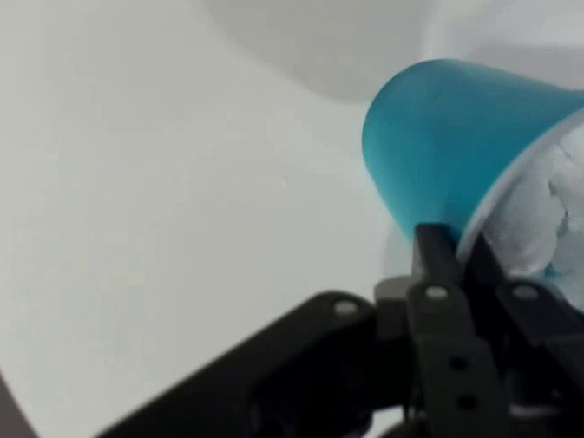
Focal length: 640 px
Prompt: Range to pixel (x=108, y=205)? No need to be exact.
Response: The estimated depth of pixel (x=108, y=205) from the camera is 40 centimeters.

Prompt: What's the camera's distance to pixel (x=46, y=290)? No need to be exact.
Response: The range from the camera to pixel (x=46, y=290) is 45 centimeters.

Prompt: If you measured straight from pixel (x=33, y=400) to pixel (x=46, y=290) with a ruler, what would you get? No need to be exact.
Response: As the crow flies, pixel (x=33, y=400) to pixel (x=46, y=290) is 12 centimeters.

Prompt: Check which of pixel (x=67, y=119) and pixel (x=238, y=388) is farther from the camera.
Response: As for pixel (x=67, y=119) and pixel (x=238, y=388), the farther away is pixel (x=67, y=119).

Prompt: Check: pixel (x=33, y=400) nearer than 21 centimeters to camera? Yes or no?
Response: No.

